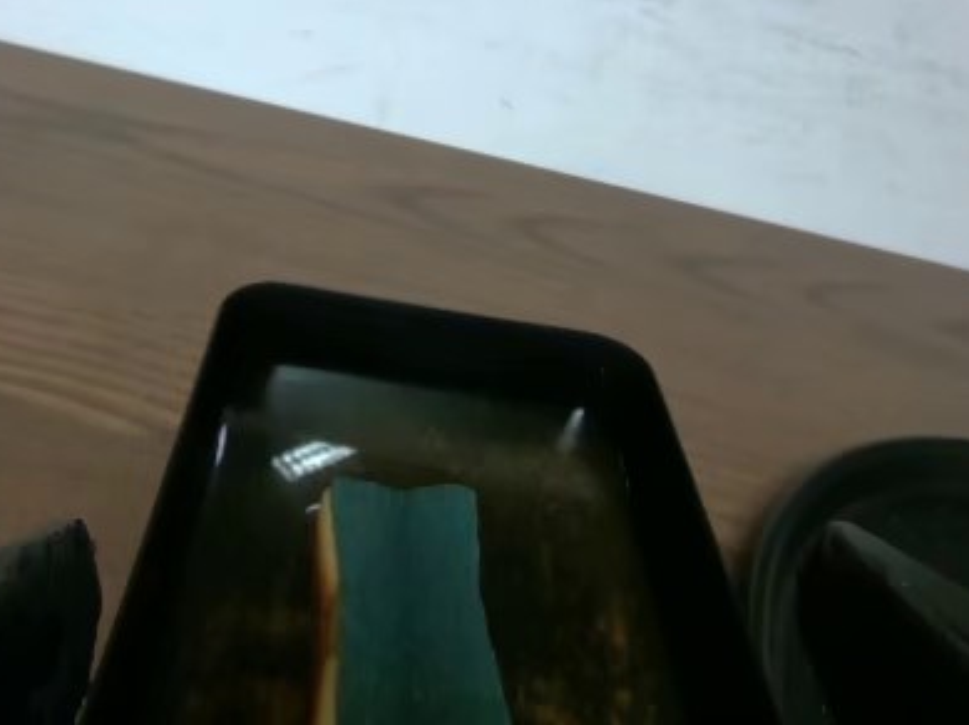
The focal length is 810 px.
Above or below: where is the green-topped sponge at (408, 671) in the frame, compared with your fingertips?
Below.

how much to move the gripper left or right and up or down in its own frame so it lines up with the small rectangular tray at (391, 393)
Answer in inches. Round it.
1 in left, then 5 in down.

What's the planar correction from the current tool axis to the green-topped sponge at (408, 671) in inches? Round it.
0 in left, then 5 in down.

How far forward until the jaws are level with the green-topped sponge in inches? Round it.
Around 3 in.

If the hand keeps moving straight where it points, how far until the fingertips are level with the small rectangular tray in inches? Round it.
Around 9 in.

